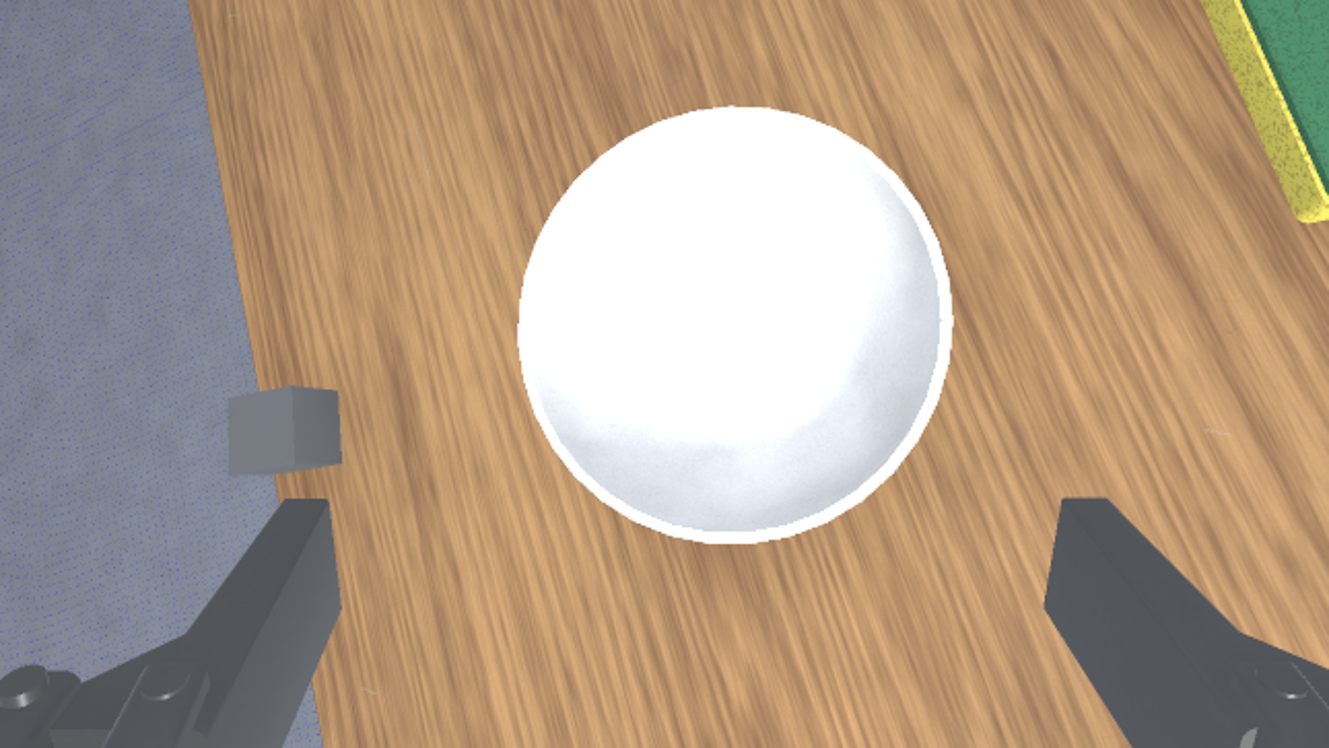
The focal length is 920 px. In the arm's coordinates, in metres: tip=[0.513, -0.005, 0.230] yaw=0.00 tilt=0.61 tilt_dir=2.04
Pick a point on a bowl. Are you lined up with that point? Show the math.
Bowl: pixel (734, 324)
Spot straight below the gripper: (805, 507)
Offset right in the picture ≈ -0.024 m
Offset up in the picture ≈ 0.057 m
Picture right, in the arm's axes = (cos(yaw), sin(yaw)) = (cos(0.00), sin(0.00)) = (1.000, 0.000)
Picture up, in the arm's axes = (-sin(yaw), cos(yaw)) = (0.000, 1.000)
Move = offset right * picture right + offset up * picture up = -0.024 * (1.000, 0.000) + 0.057 * (0.000, 1.000) = (-0.024, 0.057) m
Goal = tip + move = (0.513, -0.005) + (-0.024, 0.057) = (0.489, 0.052) m
Distance to move = sqrt((-0.024)^2 + 0.057^2) = 0.062 m
Lined up (within 0.02 m)? 0.062 >= 0.02, so no
